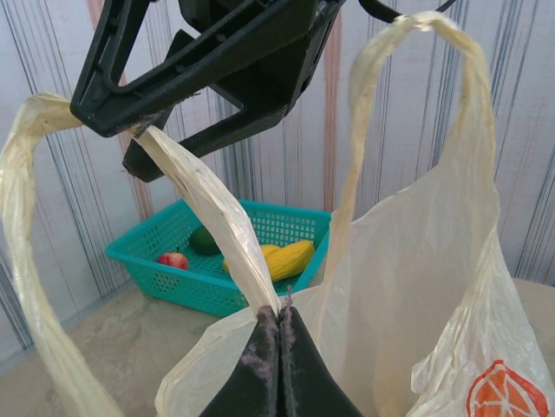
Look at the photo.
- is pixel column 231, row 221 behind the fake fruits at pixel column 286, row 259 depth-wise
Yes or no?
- No
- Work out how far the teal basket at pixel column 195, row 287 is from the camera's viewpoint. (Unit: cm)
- Approximately 51.6 cm
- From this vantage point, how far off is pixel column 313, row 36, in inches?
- Approximately 5.0 in
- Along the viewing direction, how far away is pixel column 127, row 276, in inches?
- Approximately 26.9 in
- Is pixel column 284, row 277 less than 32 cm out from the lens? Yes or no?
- No
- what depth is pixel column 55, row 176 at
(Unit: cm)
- Approximately 53.5 cm
